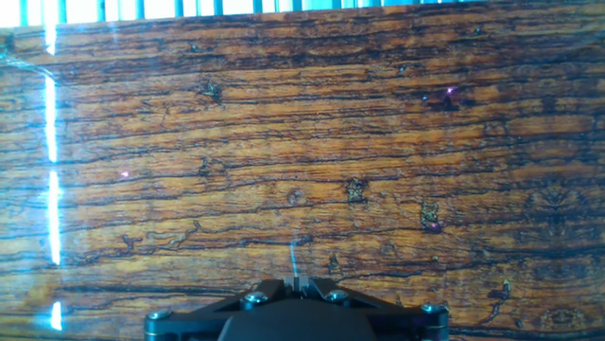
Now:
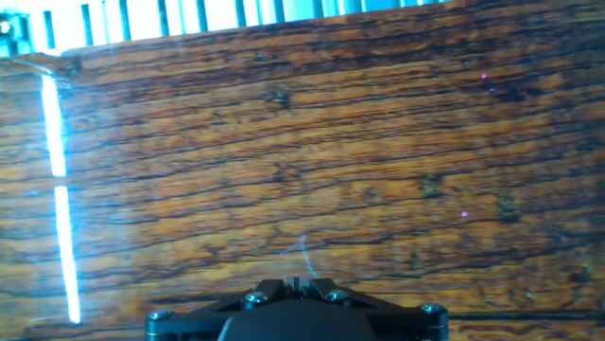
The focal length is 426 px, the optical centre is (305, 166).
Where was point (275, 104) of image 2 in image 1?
[206, 97]
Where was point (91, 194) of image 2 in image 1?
[11, 175]
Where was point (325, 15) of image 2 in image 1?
[264, 11]
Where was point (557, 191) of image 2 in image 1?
[483, 205]
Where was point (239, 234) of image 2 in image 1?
[157, 227]
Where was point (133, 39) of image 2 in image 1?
[69, 22]
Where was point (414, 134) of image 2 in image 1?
[343, 137]
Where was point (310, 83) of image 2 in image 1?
[243, 78]
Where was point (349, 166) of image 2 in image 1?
[276, 165]
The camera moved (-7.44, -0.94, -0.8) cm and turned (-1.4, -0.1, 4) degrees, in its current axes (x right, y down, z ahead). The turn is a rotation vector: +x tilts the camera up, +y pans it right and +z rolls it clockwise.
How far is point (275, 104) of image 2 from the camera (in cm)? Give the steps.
In image 1: (206, 97)
Lens distortion: small
Corrected for the turn = (206, 97) rotated by (1.4, 0.1, -4) degrees = (201, 93)
Parallax in x = 201 - 275 = -74 px
Pixels from centre = 201 - 305 = -104 px
Depth = (focal length * move right - pixels from centre * move ahead) / parallax = (426 * (-7.44) - (-104) * (-0.8)) / (-74) = (-3169.44 - 83.2) / (-74) = -3252.64 / (-74) = 44.0 cm
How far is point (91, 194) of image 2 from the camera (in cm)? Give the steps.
In image 1: (11, 175)
Lens distortion: small
Corrected for the turn = (11, 175) rotated by (1.4, 0.1, -4) degrees = (13, 185)
Parallax in x = 13 - 91 = -78 px
Pixels from centre = 13 - 305 = -292 px
Depth = (focal length * move right - pixels from centre * move ahead) / parallax = (426 * (-7.44) - (-292) * (-0.8)) / (-78) = (-3169.44 - 233.6) / (-78) = -3403.04 / (-78) = 43.6 cm
